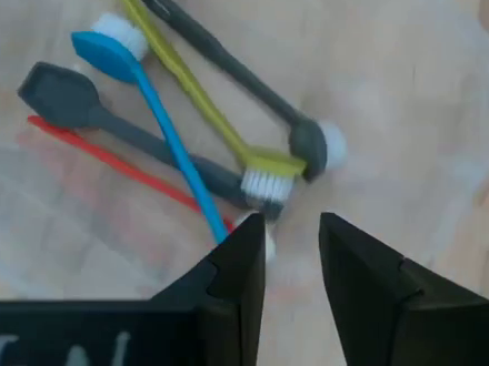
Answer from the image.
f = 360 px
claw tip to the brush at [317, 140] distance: 160 millimeters.
